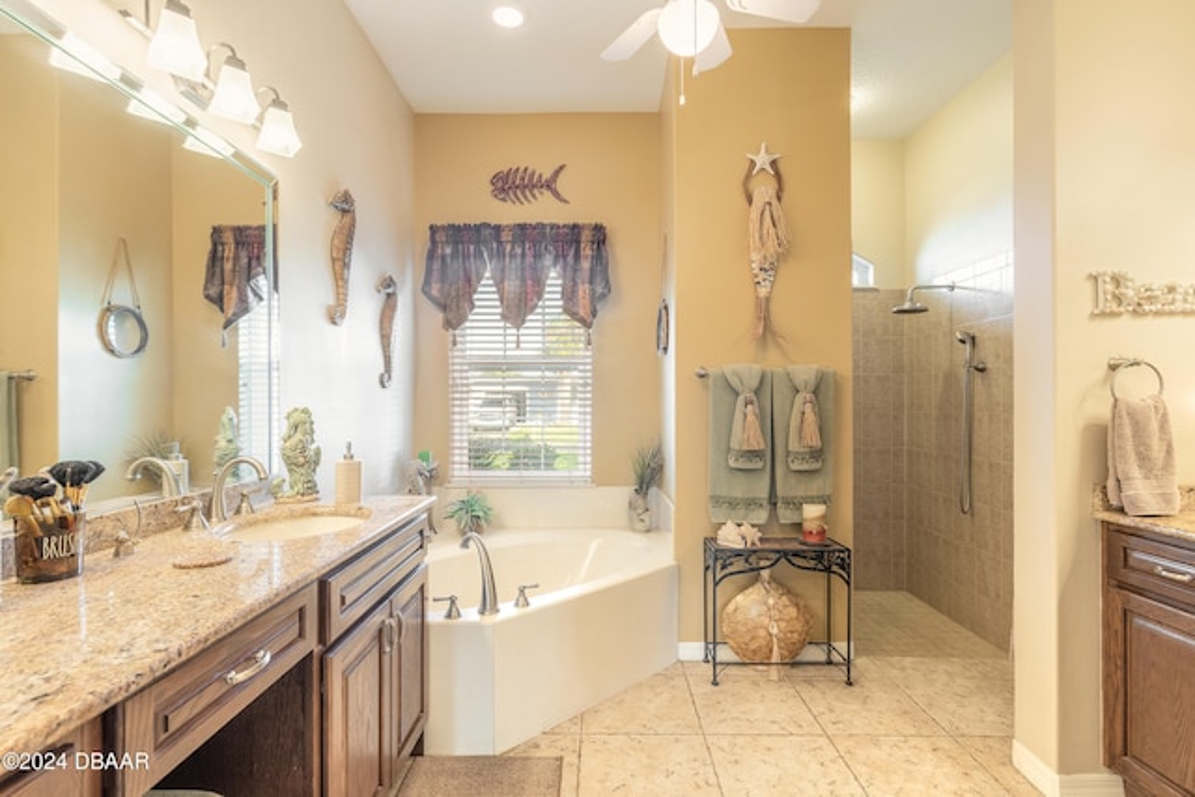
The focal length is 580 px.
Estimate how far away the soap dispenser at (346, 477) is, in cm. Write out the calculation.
Edge pixels: (348, 441), (347, 505)
Real span ≈ 22.0 cm
Span in the image = √((348 − 347)² + (505 − 441)²) = 64 px
Depth = focal length × real span ÷ span in the image = 580 × 22.0 ÷ 64 = 199.4 cm
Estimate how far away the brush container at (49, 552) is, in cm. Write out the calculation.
Edge pixels: (56, 517), (56, 581)
Real span ≈ 12.0 cm
Span in the image = 581 − 517 = 64 px
Depth = focal length × real span ÷ span in the image = 580 × 12.0 ÷ 64 = 108.8 cm
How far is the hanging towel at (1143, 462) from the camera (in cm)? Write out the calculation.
Edge pixels: (1133, 397), (1145, 516)
Real span ≈ 34.9 cm
Span in the image = √((1145 − 1133)² + (516 − 397)²) = 120 px
Depth = focal length × real span ÷ span in the image = 580 × 34.9 ÷ 120 = 168.7 cm
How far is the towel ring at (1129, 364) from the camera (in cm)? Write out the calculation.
Edge pixels: (1107, 378), (1164, 378)
Real span ≈ 17.3 cm
Span in the image = 1164 − 1107 = 57 px
Depth = focal length × real span ÷ span in the image = 580 × 17.3 ÷ 57 = 176.0 cm
